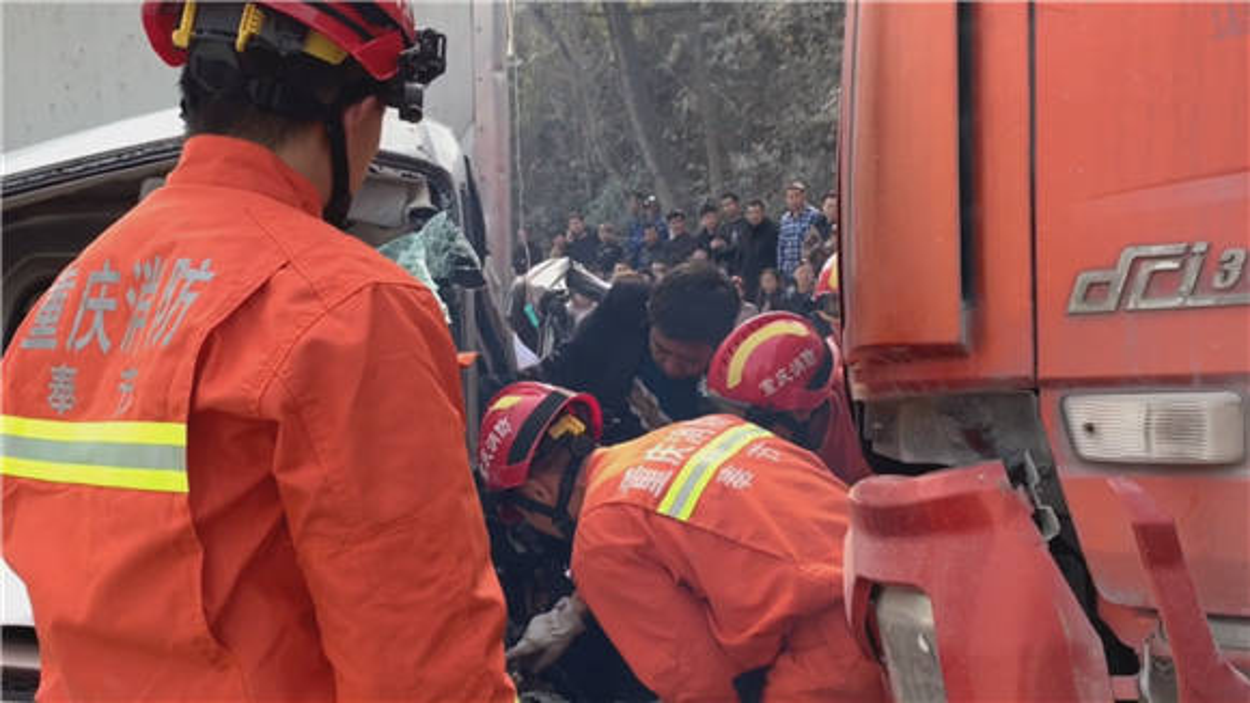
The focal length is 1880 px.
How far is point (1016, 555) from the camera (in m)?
2.419
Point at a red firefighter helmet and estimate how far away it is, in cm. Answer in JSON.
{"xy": [774, 365], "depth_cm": 391.0}
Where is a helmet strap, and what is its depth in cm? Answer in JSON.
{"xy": [337, 171], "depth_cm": 241.0}
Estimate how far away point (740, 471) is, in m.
3.402
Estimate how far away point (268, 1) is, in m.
2.304
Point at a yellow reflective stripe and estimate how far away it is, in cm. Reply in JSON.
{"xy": [705, 469], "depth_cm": 340.1}
